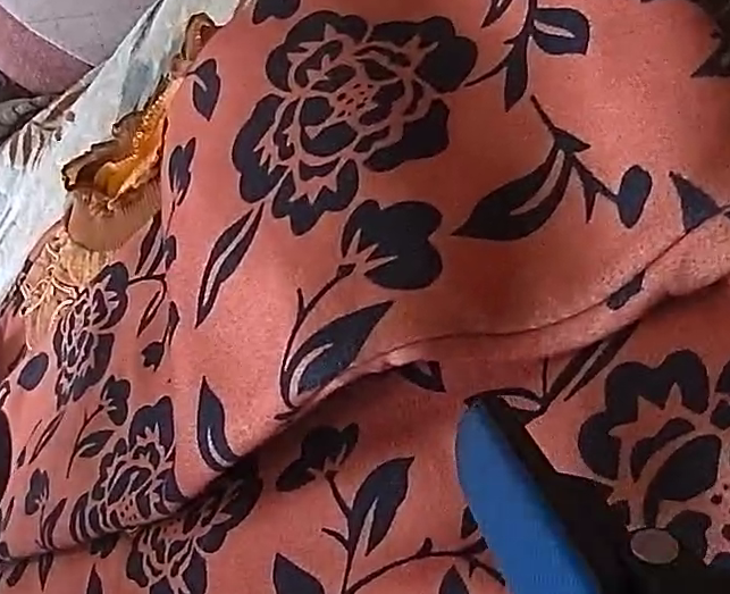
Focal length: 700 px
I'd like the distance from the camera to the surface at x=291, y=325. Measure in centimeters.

The camera is 17 centimeters from the surface at x=291, y=325.

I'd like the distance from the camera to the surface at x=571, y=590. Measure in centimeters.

The camera is 8 centimeters from the surface at x=571, y=590.

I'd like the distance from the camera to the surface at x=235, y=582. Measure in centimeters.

The camera is 18 centimeters from the surface at x=235, y=582.

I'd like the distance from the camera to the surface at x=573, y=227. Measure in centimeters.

The camera is 14 centimeters from the surface at x=573, y=227.

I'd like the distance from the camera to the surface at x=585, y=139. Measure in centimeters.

The camera is 14 centimeters from the surface at x=585, y=139.

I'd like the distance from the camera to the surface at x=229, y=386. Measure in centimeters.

The camera is 18 centimeters from the surface at x=229, y=386.

